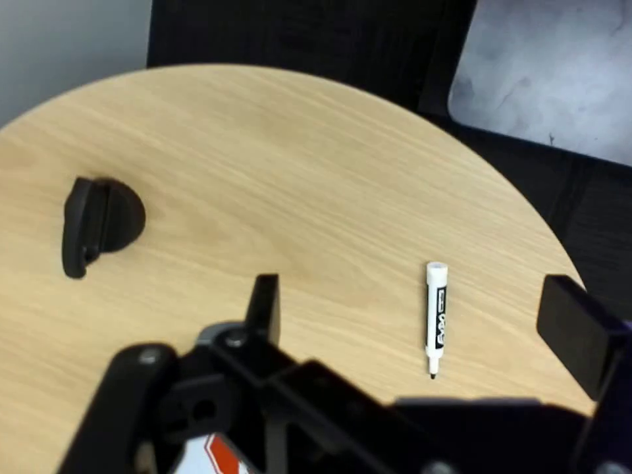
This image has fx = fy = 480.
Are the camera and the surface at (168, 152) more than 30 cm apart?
yes

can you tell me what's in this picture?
a robot gripper is held over a round, light wood table with a marker and a black object on it.

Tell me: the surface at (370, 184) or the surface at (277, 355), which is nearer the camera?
surface at (277, 355)

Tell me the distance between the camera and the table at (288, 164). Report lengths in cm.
42.5

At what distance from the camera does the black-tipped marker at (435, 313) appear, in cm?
43.6

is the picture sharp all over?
no, it's a bit soft overall, and the gripper up close looks blurry.

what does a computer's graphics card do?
it handles the work of drawing images and video for the screen.

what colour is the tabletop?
light tan wood

